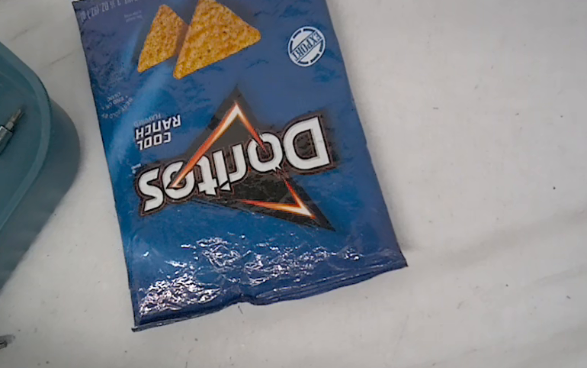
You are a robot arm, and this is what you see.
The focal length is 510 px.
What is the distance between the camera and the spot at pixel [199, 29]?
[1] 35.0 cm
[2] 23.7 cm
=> [1] 35.0 cm
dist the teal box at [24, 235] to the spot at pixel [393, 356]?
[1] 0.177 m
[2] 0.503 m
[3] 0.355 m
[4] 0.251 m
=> [4] 0.251 m
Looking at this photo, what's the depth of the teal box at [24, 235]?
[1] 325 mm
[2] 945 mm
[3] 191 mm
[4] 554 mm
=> [1] 325 mm
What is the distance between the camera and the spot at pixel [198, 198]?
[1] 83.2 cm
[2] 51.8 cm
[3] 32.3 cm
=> [3] 32.3 cm
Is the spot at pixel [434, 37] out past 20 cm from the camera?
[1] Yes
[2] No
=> [1] Yes
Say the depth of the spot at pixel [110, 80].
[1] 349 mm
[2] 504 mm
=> [1] 349 mm
